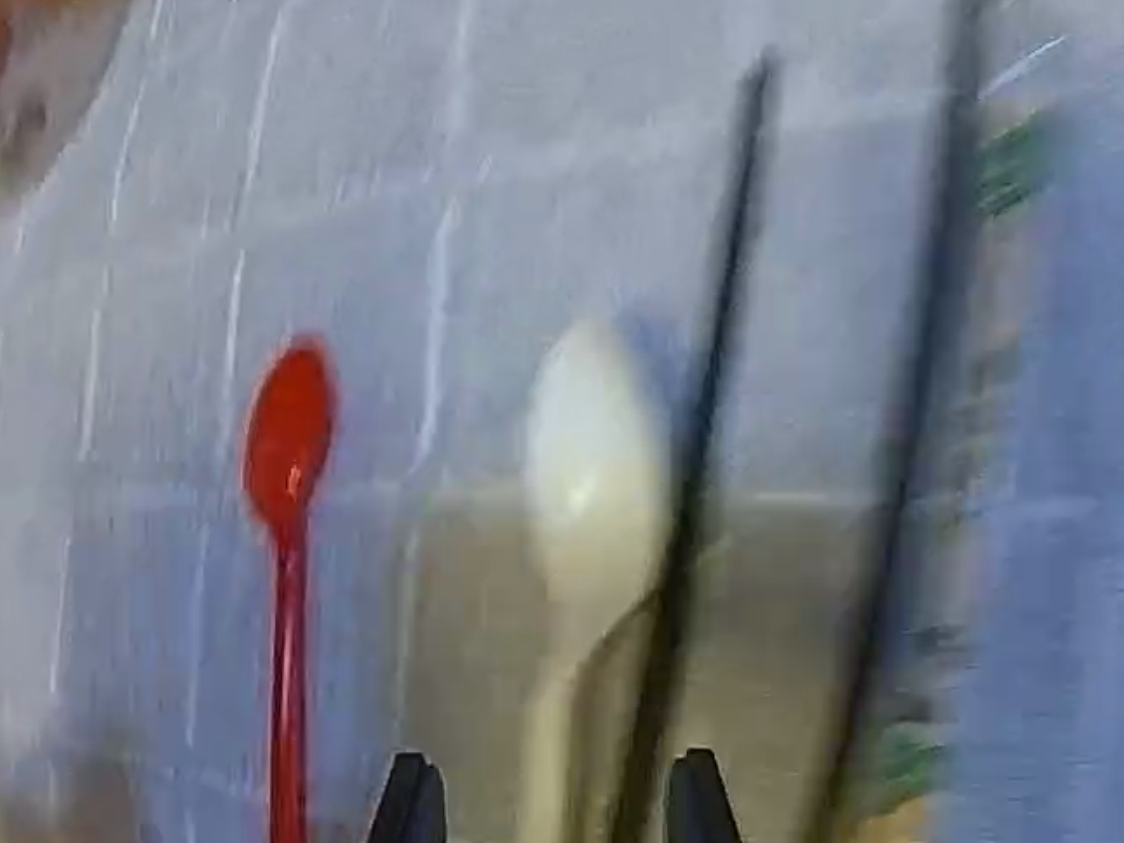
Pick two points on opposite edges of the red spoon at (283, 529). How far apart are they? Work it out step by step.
Actual size ≈ 10.7 cm
Endpoints: (268, 789), (295, 342)
Apparent size = √((295 - 268)² + (789 - 342)²) = 448 px
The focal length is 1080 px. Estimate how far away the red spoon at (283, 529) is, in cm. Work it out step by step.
Distance = focal length × actual size / apparent size = 1080 × 10.7 / 448 = 25.8 cm
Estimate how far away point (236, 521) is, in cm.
25.7
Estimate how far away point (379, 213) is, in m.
0.241
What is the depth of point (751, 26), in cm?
19.0
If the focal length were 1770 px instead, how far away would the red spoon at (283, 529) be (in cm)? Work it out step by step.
Distance = focal length × actual size / apparent size = 1770 × 10.7 / 448 = 42.3 cm
